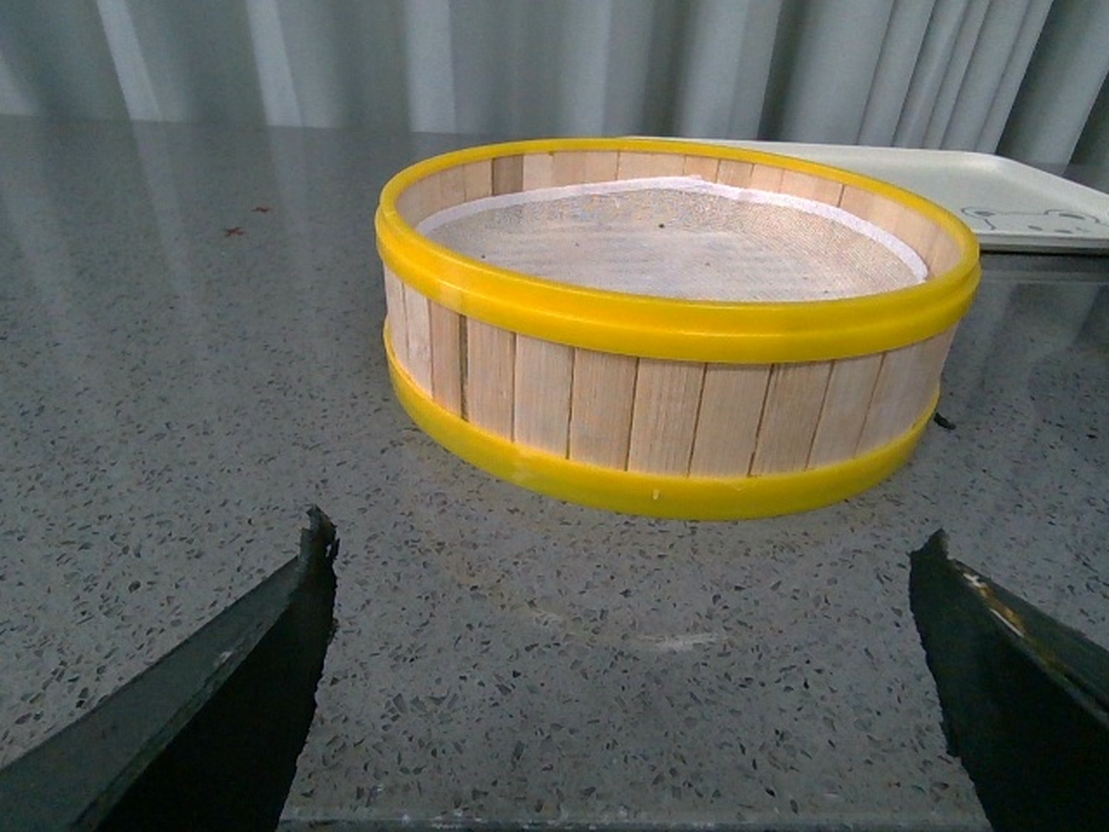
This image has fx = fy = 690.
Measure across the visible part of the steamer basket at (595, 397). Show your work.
Physical size ≈ 17.7 cm
Opposite edges: (386, 297), (943, 359)
Size in pixels = √((943 - 386)² + (359 - 297)²) = 560 px
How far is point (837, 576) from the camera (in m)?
0.187
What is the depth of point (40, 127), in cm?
64.3
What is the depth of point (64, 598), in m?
0.167
